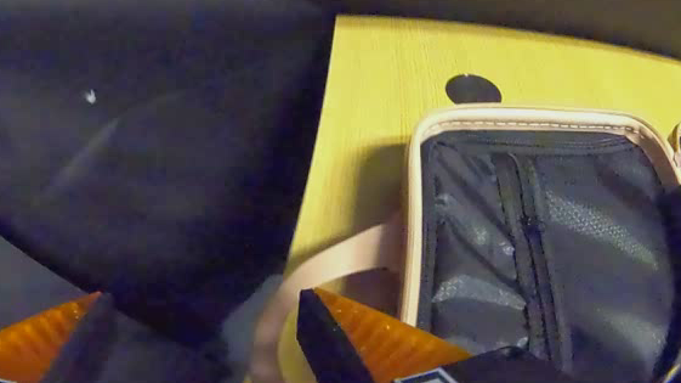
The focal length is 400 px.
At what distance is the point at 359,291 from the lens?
0.199 meters

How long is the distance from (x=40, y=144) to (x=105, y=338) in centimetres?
30.3

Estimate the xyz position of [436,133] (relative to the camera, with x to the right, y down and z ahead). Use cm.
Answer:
(5.6, -3.5, 21.8)

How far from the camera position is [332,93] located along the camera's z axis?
314 mm

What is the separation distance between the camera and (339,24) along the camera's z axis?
0.383 metres

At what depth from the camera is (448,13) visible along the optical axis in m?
0.396

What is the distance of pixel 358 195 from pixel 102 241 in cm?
33.8

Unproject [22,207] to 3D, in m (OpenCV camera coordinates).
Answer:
(-0.312, 0.033, 0.303)

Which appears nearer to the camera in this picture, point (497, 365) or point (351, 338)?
point (497, 365)

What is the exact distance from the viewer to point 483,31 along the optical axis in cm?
37.9

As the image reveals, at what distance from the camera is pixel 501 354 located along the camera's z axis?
0.309 ft

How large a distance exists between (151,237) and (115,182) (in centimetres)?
10.9

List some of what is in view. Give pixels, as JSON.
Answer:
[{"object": "pink handle", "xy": [268, 333]}, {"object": "pink suitcase", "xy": [557, 240]}]

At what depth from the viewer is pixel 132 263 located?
1.506ft

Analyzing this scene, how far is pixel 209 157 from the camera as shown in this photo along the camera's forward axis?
490mm

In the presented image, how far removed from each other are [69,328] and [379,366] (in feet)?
0.311

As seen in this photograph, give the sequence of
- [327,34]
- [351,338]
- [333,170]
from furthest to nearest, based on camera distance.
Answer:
[327,34] > [333,170] > [351,338]

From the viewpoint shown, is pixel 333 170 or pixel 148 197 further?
pixel 148 197
